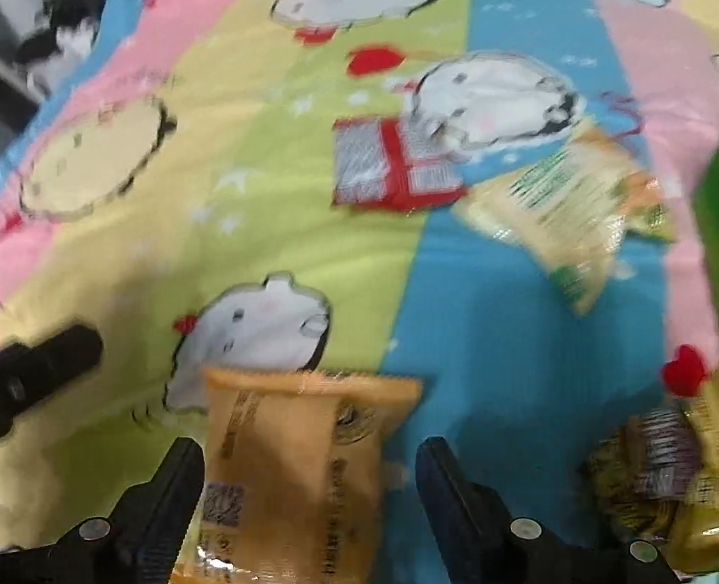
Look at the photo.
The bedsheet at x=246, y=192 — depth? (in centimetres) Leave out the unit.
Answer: 22.7
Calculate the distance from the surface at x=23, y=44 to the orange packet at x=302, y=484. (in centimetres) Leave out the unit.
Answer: 72.0
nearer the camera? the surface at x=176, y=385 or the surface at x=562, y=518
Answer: surface at x=562, y=518
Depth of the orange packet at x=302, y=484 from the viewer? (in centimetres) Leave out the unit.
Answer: 11.6
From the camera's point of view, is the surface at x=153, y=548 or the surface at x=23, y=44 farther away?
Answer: surface at x=23, y=44
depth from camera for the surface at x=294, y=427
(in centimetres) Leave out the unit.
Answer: 12.8
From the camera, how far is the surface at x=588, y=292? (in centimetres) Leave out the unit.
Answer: 15.0
